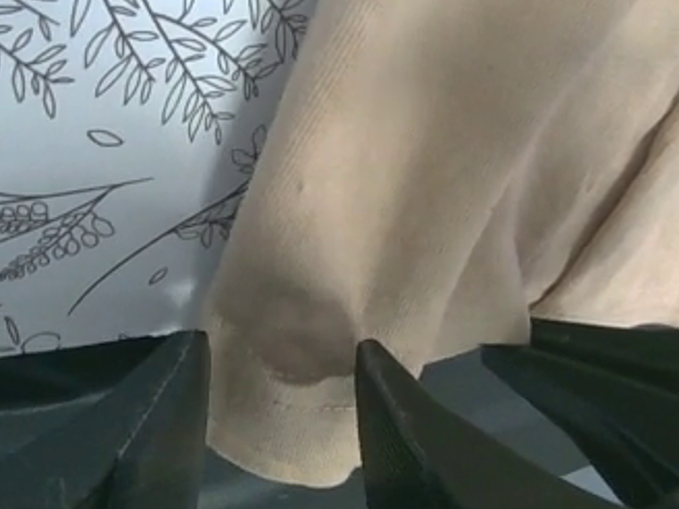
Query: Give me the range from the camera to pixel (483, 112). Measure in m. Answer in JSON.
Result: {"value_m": 0.142}
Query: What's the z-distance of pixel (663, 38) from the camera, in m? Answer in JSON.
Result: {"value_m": 0.163}
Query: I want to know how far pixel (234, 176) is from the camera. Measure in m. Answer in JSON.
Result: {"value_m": 0.136}
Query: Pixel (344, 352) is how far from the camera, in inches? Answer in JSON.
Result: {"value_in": 6.2}
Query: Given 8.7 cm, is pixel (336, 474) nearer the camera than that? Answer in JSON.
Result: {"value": false}
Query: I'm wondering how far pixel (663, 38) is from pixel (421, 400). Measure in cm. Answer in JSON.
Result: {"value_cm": 9.7}
